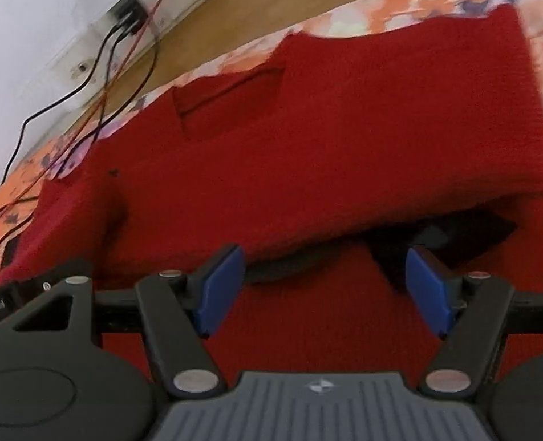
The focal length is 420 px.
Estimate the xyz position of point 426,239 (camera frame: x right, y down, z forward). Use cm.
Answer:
(7.5, 1.1, 20.1)

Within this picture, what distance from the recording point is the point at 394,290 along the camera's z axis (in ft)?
0.669

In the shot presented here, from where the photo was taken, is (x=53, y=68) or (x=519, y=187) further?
(x=53, y=68)

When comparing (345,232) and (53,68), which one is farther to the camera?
(53,68)

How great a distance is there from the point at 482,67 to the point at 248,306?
199 millimetres

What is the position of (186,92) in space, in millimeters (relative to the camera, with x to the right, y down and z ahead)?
(-85, -123, 401)

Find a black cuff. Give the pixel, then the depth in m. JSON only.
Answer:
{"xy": [462, 234], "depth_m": 0.191}

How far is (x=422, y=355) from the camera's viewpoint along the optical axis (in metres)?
0.180

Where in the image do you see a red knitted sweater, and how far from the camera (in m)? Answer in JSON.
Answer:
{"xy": [336, 140], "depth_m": 0.250}

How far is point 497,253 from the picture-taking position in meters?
0.179

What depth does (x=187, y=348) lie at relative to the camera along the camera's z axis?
7.1cm

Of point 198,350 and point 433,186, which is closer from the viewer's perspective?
point 198,350

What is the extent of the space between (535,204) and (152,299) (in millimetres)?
175

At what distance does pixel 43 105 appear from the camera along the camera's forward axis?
0.549 meters

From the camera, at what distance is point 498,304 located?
79 millimetres

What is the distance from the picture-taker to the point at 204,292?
0.342 feet

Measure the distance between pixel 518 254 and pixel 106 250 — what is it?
0.914 ft

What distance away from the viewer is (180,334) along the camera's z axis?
0.248 feet

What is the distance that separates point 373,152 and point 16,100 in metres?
0.535
